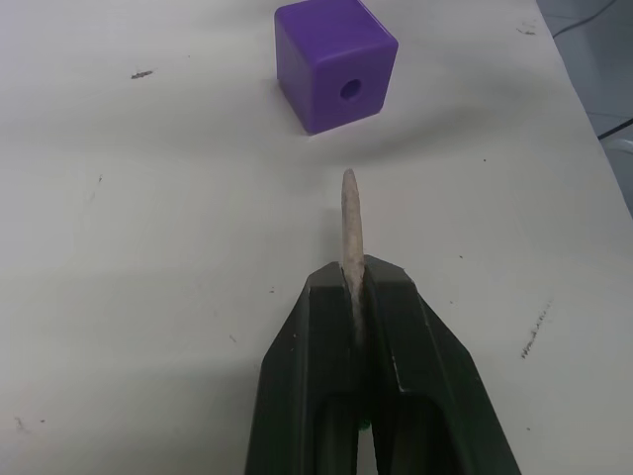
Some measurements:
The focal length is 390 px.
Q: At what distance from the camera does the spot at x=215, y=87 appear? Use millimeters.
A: 137 millimeters
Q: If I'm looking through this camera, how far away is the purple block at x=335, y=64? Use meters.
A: 0.111 meters
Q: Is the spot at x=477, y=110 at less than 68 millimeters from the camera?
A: no
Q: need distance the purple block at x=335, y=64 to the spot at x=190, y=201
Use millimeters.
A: 57 millimeters
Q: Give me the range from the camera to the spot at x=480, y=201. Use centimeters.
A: 11.8 centimeters
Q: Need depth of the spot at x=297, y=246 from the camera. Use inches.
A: 4.2 inches
